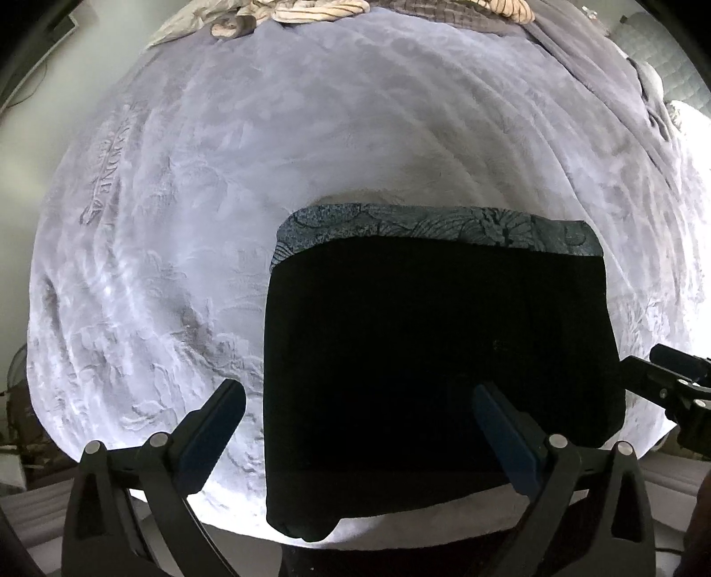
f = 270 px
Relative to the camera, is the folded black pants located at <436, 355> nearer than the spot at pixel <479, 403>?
no
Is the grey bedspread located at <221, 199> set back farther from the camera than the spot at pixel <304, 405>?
yes
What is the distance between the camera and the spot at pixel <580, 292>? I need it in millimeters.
170mm
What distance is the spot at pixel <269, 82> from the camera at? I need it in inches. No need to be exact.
11in
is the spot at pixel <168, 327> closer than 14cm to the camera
no
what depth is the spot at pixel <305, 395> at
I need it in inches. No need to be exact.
6in
